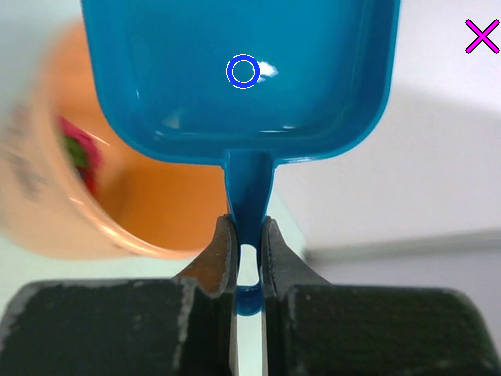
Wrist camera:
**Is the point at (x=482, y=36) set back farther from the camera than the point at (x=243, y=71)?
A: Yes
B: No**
A

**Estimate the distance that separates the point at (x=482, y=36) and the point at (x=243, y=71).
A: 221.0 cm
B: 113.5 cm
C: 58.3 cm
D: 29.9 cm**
C

